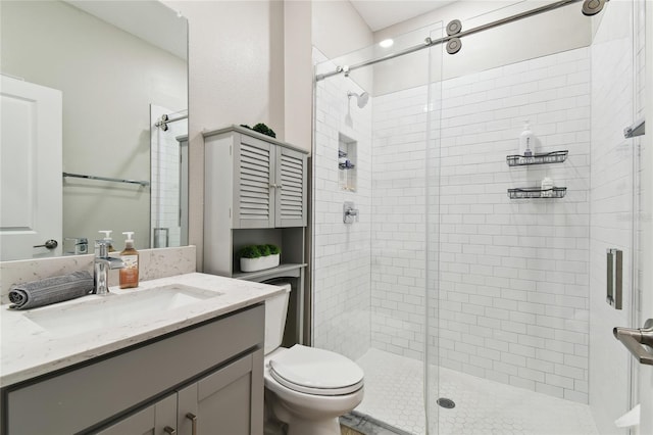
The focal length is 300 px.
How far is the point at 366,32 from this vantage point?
109 inches

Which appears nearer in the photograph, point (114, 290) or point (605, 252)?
point (114, 290)

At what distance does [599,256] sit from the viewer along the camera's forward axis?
5.49 ft

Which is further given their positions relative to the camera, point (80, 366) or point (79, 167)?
point (79, 167)

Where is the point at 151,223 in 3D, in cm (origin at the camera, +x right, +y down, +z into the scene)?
(-81, 3, 140)

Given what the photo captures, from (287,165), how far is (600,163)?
1777 millimetres

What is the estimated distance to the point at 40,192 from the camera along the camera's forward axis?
1.06 meters

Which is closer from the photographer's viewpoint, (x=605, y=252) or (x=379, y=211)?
(x=605, y=252)

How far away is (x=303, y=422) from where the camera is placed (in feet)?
4.74

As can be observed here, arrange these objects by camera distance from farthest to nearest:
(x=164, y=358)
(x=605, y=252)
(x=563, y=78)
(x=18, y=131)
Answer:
(x=563, y=78), (x=605, y=252), (x=18, y=131), (x=164, y=358)

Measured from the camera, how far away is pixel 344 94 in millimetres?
2262

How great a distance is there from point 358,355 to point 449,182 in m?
1.51

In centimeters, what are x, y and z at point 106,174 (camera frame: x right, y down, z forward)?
(-91, -18, 125)

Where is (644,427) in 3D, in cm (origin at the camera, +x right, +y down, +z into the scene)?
(56, 37, 54)

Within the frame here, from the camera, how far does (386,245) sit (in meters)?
2.38

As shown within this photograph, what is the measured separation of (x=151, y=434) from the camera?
0.80 m

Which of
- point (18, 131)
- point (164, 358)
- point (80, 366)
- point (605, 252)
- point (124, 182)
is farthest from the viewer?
point (605, 252)

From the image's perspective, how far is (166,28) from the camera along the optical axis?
1.43 metres

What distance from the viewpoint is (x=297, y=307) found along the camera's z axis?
206cm

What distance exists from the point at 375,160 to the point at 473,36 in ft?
3.66

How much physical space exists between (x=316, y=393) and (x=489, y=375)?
1.49 metres

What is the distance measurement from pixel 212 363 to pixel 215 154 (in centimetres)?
102

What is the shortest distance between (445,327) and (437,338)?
0.96ft
